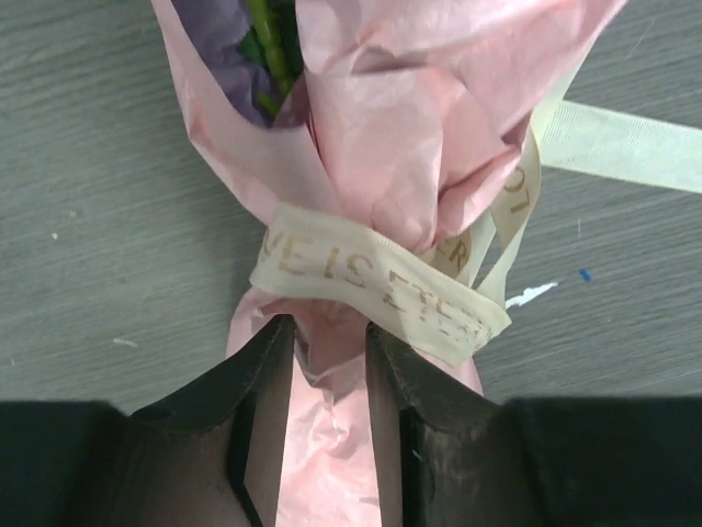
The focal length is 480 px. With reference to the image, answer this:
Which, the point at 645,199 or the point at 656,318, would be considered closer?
the point at 645,199

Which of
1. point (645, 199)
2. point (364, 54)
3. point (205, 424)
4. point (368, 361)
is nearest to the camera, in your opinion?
point (205, 424)

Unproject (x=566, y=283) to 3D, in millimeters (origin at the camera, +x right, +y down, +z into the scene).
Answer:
(92, 9, 205)

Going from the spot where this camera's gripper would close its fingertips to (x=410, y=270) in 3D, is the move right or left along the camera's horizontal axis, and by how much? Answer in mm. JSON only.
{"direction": "right", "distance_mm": 24}

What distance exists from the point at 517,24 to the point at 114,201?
139 millimetres

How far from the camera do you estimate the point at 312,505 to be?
20.6 cm

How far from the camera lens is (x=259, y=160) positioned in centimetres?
13.0

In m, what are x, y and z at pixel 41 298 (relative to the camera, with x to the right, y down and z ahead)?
(-0.120, 0.013, 0.179)

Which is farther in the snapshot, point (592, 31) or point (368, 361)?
point (368, 361)

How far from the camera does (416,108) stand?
0.392 ft

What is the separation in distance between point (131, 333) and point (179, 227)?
2.04 inches

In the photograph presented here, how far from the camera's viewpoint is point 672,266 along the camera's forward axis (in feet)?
0.681

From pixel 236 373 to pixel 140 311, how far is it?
0.110 metres

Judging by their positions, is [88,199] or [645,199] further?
[645,199]

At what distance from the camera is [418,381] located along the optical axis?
92 mm

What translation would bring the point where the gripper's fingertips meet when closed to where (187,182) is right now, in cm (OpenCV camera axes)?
(-5.1, -4.9, 1.8)

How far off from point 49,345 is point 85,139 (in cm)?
8.8

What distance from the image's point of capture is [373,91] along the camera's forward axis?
0.383 ft

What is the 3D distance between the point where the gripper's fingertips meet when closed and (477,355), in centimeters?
9.6

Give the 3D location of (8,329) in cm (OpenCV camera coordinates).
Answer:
(-13.7, 2.7, 18.3)

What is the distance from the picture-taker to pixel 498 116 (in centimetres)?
12.7

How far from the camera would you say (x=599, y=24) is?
4.67 inches

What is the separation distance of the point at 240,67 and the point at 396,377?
0.106 metres

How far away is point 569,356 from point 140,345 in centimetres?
19.1

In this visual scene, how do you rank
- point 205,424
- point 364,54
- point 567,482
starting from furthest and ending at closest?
point 364,54, point 205,424, point 567,482

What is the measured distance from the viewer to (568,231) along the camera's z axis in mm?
194

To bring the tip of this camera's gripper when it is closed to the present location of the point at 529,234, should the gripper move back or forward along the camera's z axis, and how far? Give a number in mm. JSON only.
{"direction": "forward", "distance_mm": 44}
